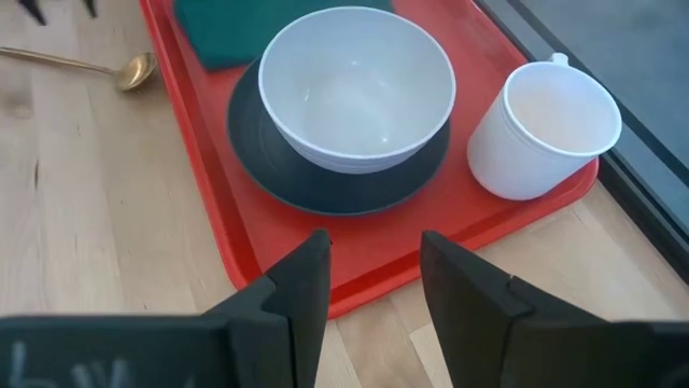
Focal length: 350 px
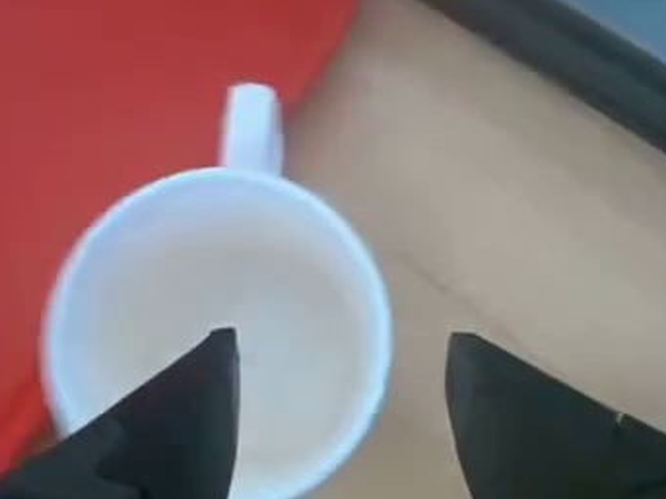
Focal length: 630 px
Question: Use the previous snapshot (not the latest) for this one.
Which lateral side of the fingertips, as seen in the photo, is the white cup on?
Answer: Right.

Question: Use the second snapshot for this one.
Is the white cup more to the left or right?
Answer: Left.

